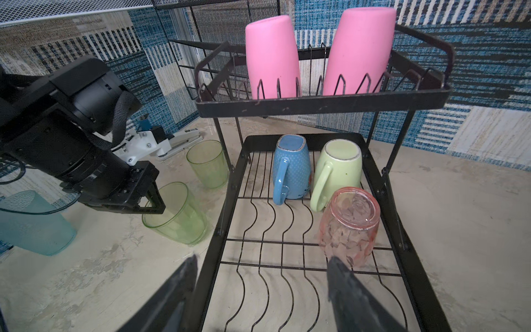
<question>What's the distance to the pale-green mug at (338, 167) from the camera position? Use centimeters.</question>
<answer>approximately 31 cm</answer>
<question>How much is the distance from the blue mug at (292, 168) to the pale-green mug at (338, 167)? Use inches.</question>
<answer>approximately 3 in</answer>
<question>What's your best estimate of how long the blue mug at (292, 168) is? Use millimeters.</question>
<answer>approximately 124 mm</answer>
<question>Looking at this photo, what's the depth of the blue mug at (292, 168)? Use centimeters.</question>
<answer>approximately 35 cm</answer>
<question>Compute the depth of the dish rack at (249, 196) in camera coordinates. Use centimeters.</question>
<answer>approximately 42 cm</answer>
